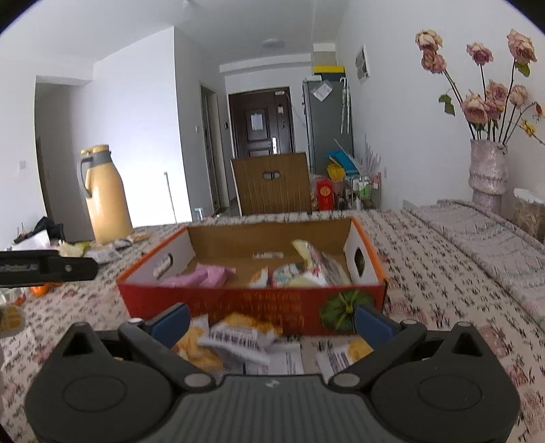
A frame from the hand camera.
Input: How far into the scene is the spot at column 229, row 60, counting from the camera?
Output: 355.8 centimeters
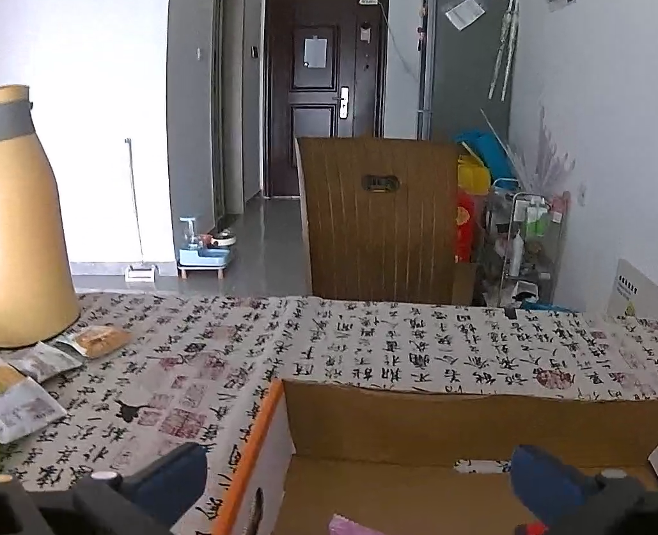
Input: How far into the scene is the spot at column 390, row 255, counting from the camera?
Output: 114.8 centimeters
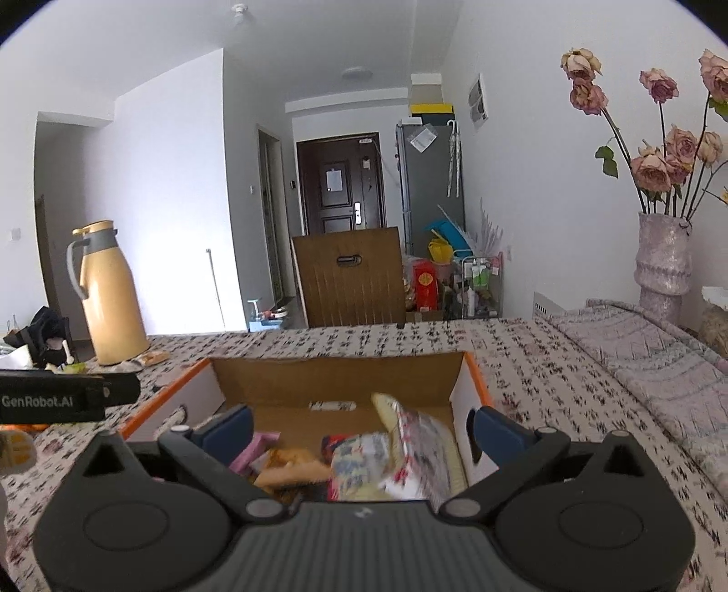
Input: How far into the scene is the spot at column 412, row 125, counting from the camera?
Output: 261.3 centimeters
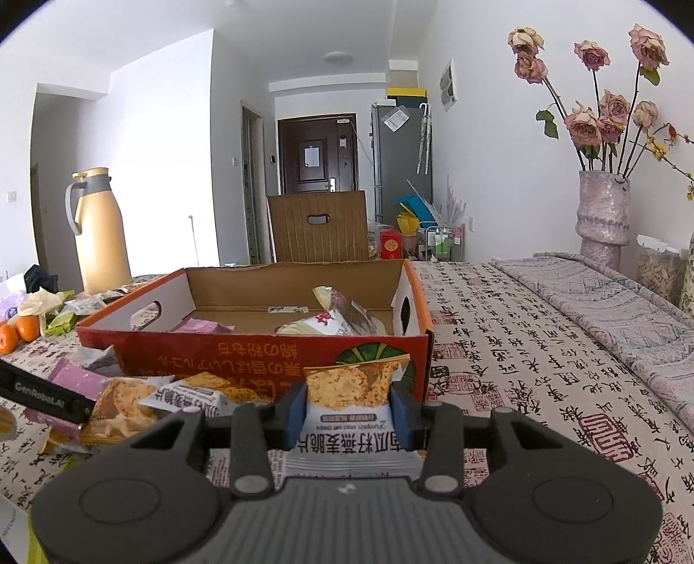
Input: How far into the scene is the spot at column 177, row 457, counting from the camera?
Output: 6.2 centimeters
